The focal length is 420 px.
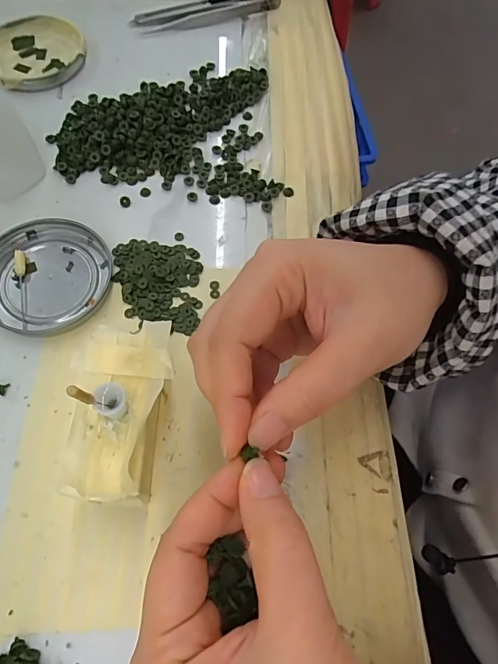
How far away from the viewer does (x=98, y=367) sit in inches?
7.89

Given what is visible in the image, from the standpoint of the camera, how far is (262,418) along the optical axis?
0.520ft

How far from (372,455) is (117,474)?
13.1cm

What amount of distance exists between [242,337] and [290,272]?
0.106 ft

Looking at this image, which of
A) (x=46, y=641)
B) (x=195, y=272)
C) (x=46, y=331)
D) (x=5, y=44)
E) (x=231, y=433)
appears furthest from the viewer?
(x=5, y=44)

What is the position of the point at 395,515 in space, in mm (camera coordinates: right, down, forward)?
(73, 92, 213)

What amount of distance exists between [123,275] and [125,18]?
0.852 feet

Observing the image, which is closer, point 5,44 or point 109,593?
point 109,593

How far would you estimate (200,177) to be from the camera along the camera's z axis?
29.9 centimetres

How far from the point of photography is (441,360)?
203 mm

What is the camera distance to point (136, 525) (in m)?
0.202

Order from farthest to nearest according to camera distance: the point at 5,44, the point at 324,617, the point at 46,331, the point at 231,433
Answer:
the point at 5,44, the point at 46,331, the point at 231,433, the point at 324,617

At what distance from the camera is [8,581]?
0.607 feet

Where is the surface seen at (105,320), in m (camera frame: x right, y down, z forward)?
(-0.086, -0.006, 0.248)

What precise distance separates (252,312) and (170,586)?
0.324 ft

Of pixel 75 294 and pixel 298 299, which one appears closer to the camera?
pixel 298 299

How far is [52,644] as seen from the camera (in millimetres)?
176

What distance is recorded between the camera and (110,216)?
28.1cm

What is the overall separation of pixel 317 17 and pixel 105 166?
9.30 inches

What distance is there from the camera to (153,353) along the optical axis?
204 millimetres

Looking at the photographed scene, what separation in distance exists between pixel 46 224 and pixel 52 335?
7.7 centimetres

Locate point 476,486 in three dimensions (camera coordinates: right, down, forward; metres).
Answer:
(0.147, 0.101, 0.282)

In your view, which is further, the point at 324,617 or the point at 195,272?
the point at 195,272
